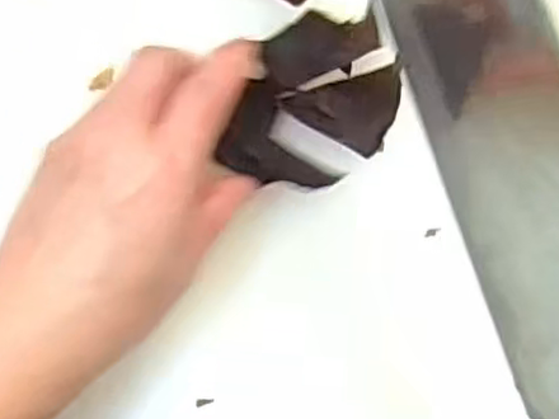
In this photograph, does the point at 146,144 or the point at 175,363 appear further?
the point at 175,363

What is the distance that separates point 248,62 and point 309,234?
3.02 inches

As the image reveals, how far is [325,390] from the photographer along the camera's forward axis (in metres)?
0.350

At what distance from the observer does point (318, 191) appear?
0.354 m

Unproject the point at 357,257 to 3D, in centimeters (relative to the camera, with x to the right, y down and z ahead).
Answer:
(3.4, 2.1, 35.4)

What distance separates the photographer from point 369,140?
0.360m

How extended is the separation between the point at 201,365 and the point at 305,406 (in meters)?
0.048

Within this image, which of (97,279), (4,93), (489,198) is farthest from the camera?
(4,93)

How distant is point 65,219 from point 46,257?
0.014 metres

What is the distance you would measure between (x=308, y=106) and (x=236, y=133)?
34 mm

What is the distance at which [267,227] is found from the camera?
0.347 m

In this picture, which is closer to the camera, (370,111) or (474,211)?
(474,211)

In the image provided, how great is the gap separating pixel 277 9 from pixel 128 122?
3.98 inches

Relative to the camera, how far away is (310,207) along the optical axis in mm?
352

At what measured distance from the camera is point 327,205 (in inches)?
13.94

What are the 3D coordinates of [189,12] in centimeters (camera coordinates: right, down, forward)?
(-3.7, -8.2, 34.8)

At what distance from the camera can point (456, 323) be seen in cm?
35.1

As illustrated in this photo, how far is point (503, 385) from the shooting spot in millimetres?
346

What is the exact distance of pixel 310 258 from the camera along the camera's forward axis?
351 millimetres

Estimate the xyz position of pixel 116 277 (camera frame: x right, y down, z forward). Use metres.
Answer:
(-0.054, 0.023, 0.272)

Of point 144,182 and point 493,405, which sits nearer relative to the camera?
point 144,182

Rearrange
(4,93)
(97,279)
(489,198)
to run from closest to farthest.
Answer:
(97,279)
(489,198)
(4,93)

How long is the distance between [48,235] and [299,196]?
0.381 feet
